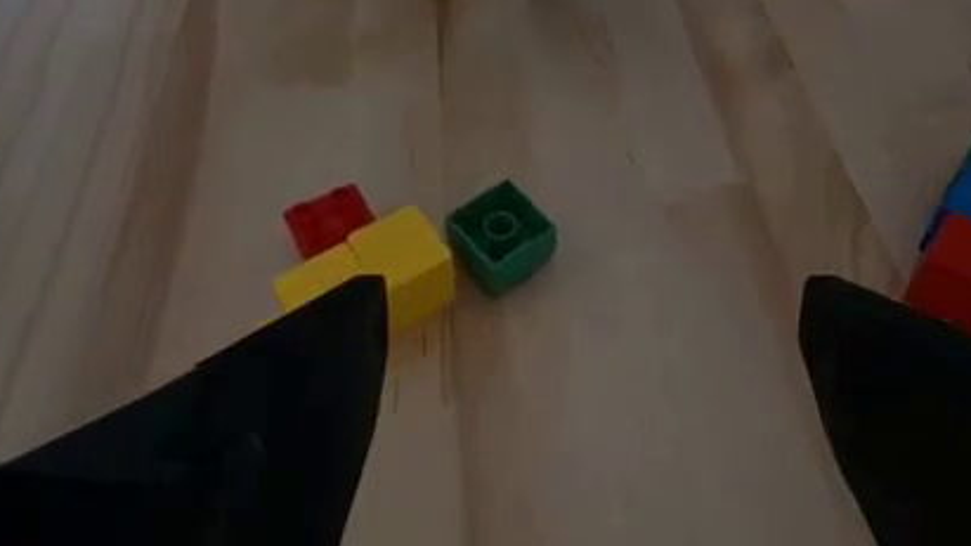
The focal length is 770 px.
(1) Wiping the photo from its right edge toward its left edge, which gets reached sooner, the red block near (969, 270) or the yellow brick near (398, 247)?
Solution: The red block
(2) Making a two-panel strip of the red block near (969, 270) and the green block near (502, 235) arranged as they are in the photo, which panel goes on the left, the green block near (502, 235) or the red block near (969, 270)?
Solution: The green block
